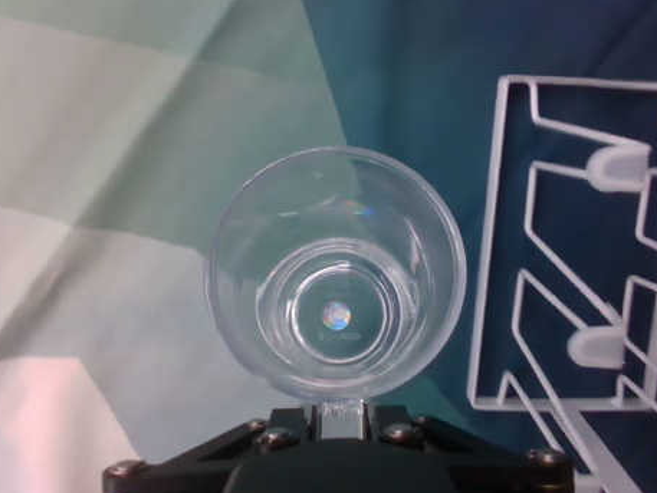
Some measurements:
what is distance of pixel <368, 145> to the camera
~42.1 centimetres
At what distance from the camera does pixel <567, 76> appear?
~41.4 centimetres
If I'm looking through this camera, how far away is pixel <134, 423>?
~46.7 centimetres
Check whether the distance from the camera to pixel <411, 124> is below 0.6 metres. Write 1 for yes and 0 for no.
1
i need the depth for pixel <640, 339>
~46.3 centimetres
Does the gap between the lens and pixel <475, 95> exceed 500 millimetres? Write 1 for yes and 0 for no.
0
